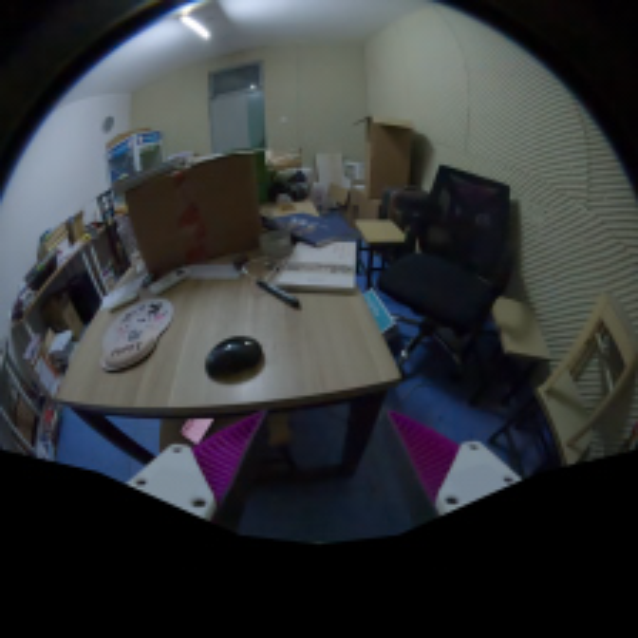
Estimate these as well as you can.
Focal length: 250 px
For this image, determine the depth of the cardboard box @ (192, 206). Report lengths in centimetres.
60.7
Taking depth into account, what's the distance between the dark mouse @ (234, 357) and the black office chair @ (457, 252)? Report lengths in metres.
1.282
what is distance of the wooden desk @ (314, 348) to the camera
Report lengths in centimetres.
42.9
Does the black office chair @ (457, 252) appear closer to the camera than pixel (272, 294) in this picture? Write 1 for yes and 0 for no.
0
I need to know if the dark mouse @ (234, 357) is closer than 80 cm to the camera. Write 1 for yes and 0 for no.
1
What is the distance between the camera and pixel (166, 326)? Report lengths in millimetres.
487
